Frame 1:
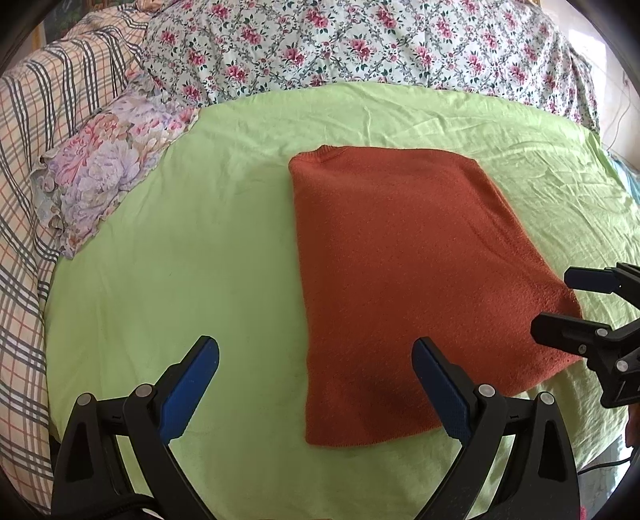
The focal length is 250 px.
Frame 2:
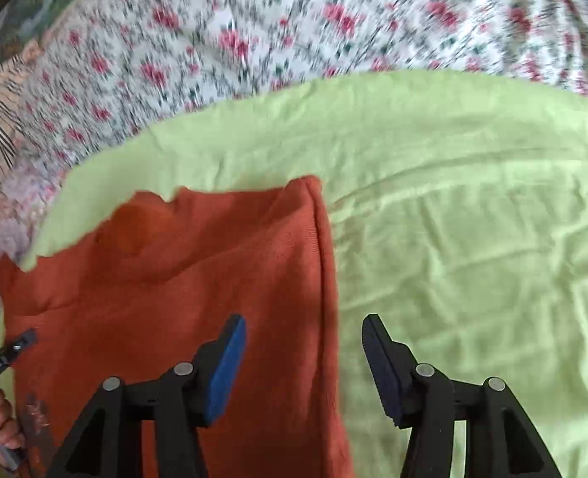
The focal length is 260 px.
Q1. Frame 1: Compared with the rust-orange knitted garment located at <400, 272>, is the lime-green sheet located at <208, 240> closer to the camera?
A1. No

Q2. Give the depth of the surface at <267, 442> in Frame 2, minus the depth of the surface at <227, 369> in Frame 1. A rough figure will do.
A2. -0.08 m

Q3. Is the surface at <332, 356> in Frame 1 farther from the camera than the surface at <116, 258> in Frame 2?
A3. No

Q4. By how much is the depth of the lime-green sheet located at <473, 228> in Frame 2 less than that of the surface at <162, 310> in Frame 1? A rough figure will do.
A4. 0.07 m

